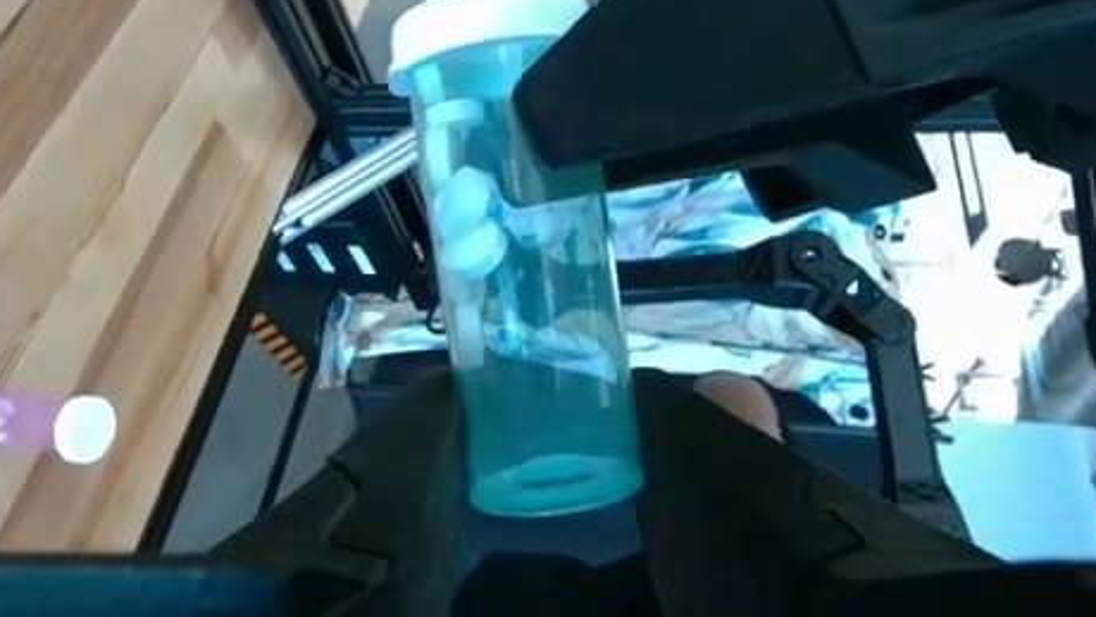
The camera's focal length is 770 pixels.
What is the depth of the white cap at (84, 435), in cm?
31.0
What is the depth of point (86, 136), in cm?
38.5
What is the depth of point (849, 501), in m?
0.069
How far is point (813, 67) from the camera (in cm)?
9.4
